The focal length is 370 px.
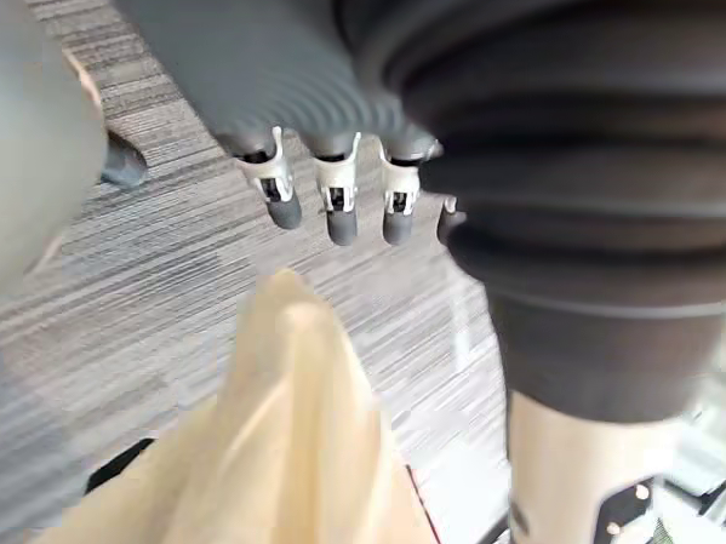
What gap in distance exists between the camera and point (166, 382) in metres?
0.711

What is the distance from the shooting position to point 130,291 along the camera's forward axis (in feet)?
2.071

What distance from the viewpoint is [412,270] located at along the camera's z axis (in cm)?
80.7

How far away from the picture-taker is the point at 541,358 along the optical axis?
66mm

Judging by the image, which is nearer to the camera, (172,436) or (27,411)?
(172,436)

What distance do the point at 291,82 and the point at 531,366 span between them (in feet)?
0.242

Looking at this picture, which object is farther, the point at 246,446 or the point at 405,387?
the point at 405,387

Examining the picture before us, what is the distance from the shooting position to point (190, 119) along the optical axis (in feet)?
1.930

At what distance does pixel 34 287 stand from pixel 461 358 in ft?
2.909

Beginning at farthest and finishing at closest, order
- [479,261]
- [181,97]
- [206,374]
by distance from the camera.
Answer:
[206,374] → [181,97] → [479,261]

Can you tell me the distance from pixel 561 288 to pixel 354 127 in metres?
0.062

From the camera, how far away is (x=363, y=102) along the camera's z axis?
78mm

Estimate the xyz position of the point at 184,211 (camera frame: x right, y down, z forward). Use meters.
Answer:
(-0.295, -0.099, 0.632)

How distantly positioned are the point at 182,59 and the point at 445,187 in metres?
0.058

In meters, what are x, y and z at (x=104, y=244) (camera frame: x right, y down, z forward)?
(-0.397, -0.042, 0.591)

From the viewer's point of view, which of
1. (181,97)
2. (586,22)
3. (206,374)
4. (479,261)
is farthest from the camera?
(206,374)

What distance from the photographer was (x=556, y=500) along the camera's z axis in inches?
2.95

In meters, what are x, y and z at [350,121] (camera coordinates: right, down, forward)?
(-0.003, -0.035, 0.087)

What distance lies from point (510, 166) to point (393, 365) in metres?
0.854

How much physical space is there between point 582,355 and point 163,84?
657mm

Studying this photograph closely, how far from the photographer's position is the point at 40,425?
624mm

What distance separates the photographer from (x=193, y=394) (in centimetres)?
74.5

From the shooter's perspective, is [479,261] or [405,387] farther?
[405,387]
